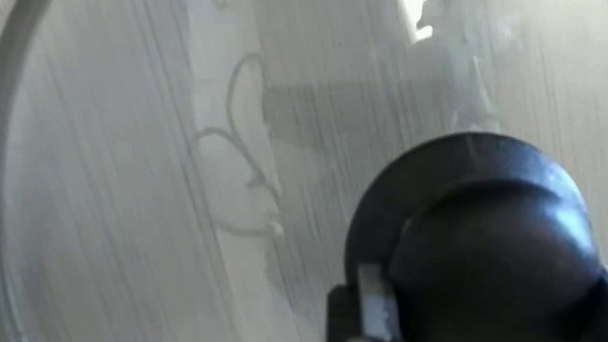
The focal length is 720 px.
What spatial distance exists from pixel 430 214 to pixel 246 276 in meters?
0.17

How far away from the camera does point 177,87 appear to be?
11.39 inches

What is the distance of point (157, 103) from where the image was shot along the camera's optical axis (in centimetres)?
29.1

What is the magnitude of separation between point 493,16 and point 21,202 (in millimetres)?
201

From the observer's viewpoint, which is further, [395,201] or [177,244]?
[177,244]

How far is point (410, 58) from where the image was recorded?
0.919ft

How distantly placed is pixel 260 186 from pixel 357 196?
39 mm

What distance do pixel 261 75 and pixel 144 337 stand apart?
0.12m

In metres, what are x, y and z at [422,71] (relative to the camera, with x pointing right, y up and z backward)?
(0.046, 0.038, -0.281)

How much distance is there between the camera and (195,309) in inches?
12.15

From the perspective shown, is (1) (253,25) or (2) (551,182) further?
(1) (253,25)

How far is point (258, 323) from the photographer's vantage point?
30.8 centimetres

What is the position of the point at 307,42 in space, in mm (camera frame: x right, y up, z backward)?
(2, 49, -282)

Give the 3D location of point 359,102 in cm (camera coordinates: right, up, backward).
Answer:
(2.2, 2.7, -28.5)

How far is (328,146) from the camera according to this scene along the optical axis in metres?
0.29

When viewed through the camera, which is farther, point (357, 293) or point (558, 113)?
point (558, 113)

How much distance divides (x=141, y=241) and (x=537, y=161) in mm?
189

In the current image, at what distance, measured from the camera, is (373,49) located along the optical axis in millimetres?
280

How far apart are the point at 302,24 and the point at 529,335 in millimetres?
169

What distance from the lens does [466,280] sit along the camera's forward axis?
0.14 m

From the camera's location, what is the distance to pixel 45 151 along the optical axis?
0.977ft
